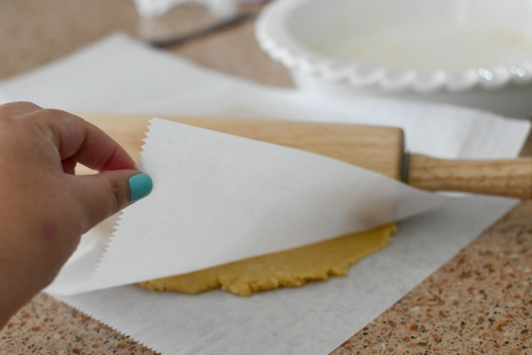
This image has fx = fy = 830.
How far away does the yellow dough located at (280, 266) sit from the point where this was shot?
62.1 cm.
